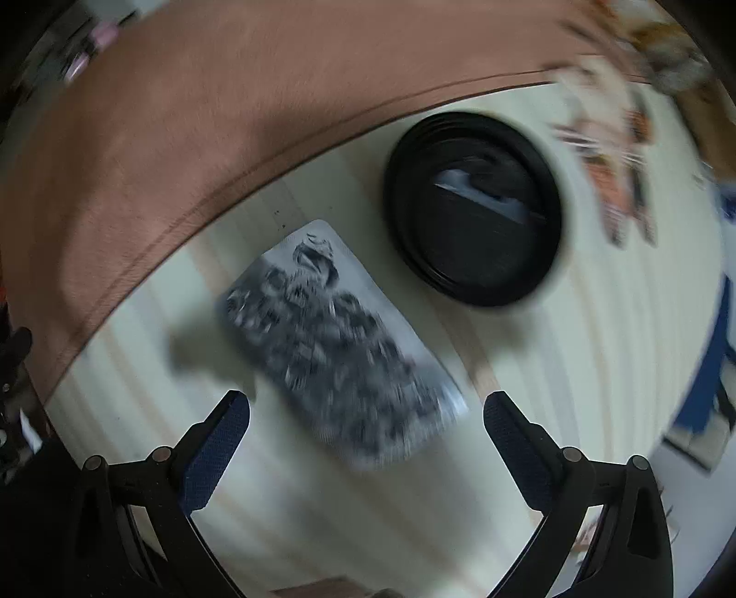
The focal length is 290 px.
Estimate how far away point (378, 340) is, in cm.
13.0
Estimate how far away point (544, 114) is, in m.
0.123
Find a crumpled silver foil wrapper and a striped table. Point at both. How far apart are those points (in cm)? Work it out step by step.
Crumpled silver foil wrapper: at (338, 350), depth ≈ 12.9 cm
Striped table: at (322, 515), depth ≈ 14.0 cm
Difference in the image plane ≈ 10.8 cm
Depth difference = 14.0 − 12.9 = 1.1 cm
Distance = √(difference in the image plane² + depth difference²) = √(10.8² + 1.1²) = 10.9 cm
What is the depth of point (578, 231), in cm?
13.4
